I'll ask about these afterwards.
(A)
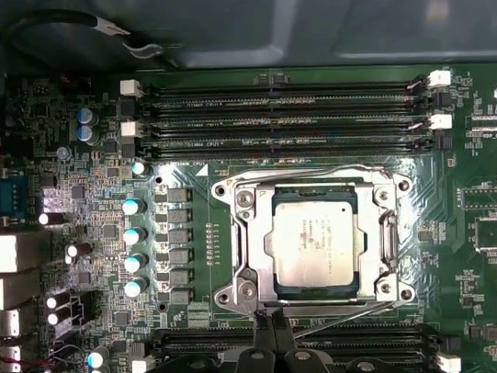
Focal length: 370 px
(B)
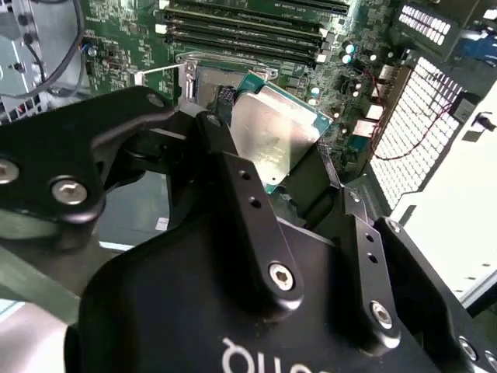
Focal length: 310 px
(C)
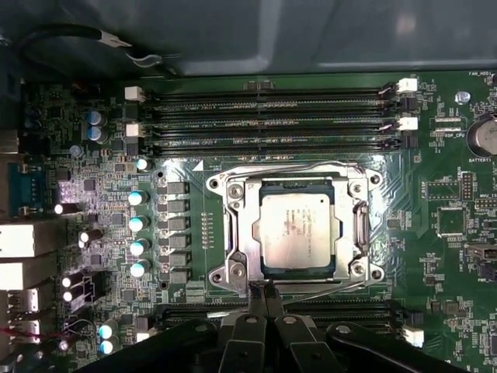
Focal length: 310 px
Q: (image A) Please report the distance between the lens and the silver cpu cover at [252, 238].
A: 18.2 centimetres
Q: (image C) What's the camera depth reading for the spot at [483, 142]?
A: 17.3 centimetres
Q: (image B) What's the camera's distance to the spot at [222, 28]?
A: 28.3 centimetres
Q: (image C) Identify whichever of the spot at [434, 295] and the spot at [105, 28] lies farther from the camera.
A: the spot at [434, 295]
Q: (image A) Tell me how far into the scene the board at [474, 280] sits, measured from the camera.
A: 18.4 centimetres
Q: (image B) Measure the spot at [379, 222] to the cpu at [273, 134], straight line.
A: 6.2 centimetres
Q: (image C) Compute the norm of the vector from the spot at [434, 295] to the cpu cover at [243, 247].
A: 11.7 centimetres
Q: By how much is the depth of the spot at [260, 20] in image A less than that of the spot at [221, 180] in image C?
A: 2.8 centimetres
